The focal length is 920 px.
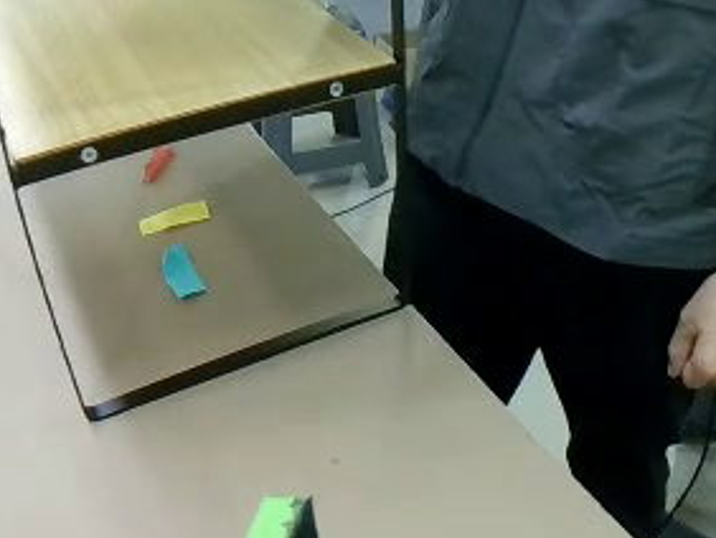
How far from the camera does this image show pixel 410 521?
434 mm

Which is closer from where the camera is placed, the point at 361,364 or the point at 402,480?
the point at 402,480

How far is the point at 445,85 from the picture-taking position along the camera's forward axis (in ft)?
2.31

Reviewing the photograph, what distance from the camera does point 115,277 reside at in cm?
60.8

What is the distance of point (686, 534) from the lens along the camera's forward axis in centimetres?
130.9

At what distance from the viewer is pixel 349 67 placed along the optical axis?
0.47m

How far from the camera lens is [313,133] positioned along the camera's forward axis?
2430 mm

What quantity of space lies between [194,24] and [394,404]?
254 mm

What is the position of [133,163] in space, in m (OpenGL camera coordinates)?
(-0.187, 0.085, -0.738)

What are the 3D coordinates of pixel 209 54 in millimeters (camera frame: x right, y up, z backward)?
(-84, 117, -492)

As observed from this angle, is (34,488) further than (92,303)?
No

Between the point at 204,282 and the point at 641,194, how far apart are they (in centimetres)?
29.3

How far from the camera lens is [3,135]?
0.43 m

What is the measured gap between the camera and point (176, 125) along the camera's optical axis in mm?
435

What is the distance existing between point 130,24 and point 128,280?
170 millimetres

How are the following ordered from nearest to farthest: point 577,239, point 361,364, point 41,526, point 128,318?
point 41,526, point 361,364, point 128,318, point 577,239

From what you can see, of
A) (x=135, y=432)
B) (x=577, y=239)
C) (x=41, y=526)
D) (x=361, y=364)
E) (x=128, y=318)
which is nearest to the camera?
(x=41, y=526)

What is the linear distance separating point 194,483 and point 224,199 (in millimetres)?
278

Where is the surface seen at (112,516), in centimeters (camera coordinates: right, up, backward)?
(-12.7, -12.4, -44.3)

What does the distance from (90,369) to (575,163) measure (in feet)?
1.14

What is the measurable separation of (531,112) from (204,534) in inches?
14.45

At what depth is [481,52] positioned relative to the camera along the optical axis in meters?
0.66

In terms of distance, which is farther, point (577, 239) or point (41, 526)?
point (577, 239)
